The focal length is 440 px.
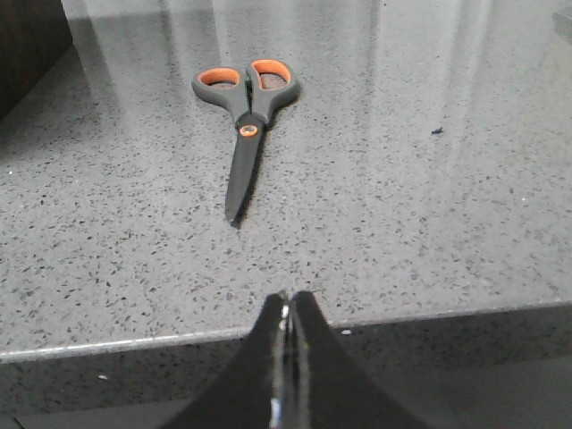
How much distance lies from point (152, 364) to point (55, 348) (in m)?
0.035

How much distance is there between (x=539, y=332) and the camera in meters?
0.174

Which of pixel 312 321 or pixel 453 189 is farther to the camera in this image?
pixel 453 189

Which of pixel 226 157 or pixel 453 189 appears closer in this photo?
pixel 453 189

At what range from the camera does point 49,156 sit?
27.3cm

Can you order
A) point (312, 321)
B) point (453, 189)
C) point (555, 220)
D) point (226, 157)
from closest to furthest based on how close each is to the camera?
point (312, 321), point (555, 220), point (453, 189), point (226, 157)

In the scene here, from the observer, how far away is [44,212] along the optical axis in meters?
0.228

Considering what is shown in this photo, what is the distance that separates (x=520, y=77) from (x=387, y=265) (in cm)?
24.0

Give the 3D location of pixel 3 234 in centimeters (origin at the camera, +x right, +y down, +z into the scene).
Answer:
(-13.9, 1.4, 21.5)

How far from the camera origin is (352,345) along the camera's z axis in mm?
170

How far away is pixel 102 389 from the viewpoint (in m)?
0.171

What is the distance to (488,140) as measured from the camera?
0.876 feet

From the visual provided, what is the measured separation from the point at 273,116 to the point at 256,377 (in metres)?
0.248

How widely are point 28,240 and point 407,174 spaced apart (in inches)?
7.67

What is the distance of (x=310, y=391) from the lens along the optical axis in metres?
0.071

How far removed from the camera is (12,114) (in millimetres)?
322

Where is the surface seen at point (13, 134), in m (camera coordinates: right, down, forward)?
(-0.186, -0.048, 0.298)

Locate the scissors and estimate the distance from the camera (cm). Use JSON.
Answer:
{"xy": [248, 111], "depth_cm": 29.3}
